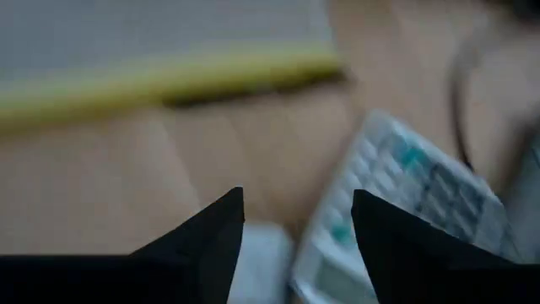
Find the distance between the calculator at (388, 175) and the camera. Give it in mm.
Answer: about 195 mm
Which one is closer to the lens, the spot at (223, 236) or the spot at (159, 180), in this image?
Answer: the spot at (223, 236)
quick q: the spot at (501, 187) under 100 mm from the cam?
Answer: no
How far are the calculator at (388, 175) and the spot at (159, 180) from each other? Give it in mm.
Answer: about 163 mm
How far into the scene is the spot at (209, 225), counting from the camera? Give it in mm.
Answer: about 72 mm
